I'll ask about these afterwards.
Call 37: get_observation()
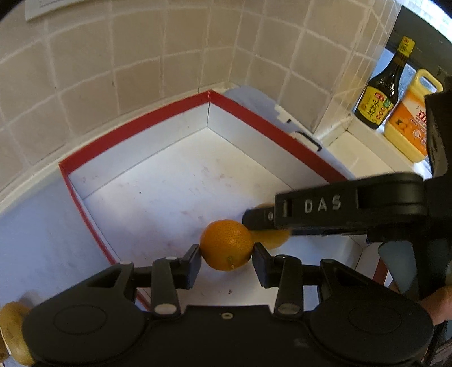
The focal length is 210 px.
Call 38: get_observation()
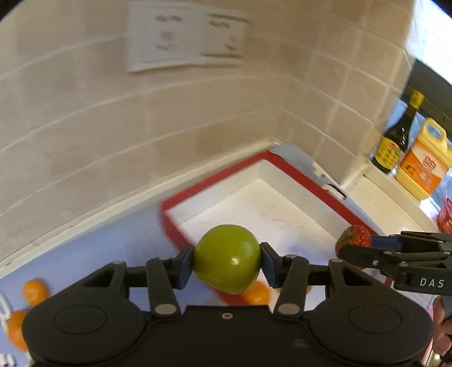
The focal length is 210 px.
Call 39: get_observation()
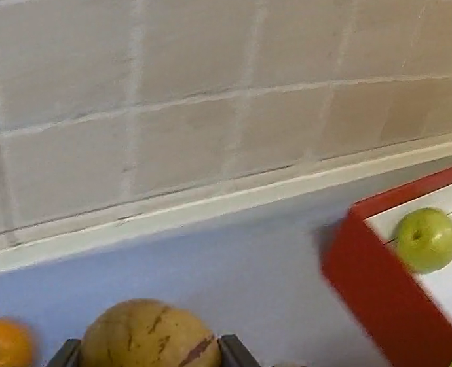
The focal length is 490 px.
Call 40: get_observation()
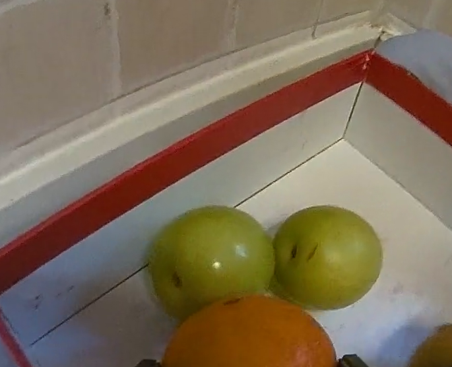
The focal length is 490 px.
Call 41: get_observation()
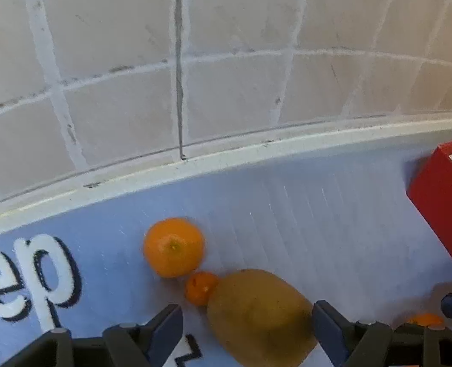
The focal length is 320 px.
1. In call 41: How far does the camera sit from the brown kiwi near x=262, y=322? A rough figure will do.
About 12 cm.
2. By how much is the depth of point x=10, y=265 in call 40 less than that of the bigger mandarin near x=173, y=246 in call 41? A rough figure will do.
3 cm.
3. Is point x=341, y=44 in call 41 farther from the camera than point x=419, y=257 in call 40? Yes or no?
No.
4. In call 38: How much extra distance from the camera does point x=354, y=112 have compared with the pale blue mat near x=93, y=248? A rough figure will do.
About 5 cm.
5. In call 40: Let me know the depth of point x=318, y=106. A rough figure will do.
About 25 cm.
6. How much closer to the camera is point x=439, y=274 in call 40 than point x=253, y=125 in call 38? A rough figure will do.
17 cm.
